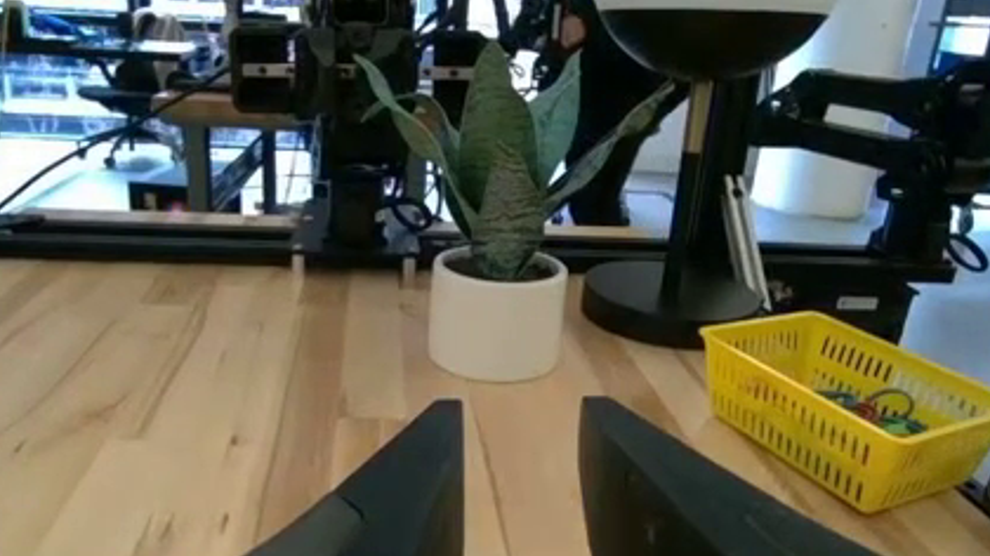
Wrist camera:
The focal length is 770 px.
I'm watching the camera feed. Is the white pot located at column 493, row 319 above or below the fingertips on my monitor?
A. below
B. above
B
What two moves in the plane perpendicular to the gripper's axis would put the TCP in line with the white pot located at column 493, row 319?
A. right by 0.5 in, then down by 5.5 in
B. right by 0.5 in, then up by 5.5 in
A
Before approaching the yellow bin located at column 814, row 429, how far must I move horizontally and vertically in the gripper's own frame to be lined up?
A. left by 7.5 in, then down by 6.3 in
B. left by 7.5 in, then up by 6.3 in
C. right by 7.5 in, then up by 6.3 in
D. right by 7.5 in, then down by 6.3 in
D
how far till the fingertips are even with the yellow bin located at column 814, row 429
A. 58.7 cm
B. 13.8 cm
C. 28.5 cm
C
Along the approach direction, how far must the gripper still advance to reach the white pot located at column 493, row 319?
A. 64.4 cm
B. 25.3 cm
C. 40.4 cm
C
